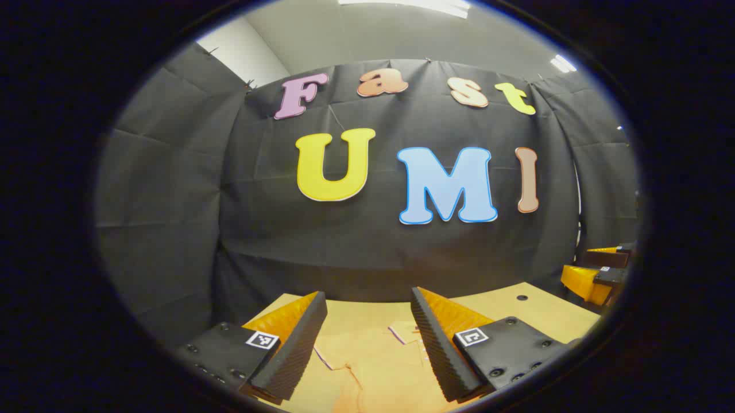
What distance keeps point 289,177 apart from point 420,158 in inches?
23.07

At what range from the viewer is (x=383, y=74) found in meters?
0.801

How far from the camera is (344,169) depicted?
77.7 centimetres

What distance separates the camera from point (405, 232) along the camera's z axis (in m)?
0.699

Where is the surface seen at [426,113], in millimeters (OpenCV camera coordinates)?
(271, -513, 713)

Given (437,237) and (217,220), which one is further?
(217,220)

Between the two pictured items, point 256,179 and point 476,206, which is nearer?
point 476,206

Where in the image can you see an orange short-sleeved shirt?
[372,361]

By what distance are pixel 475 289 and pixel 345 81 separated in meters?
1.417

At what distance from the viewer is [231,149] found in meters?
0.836

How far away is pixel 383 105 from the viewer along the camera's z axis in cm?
76.7

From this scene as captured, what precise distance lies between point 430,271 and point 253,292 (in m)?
0.891

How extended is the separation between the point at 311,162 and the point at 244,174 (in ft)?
1.354

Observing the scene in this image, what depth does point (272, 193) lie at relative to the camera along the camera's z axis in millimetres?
780

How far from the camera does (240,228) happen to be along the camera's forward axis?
777mm

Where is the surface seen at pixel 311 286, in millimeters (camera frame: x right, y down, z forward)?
(-248, 376, 716)

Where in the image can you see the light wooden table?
(552,315)

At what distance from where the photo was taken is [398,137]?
0.730 m
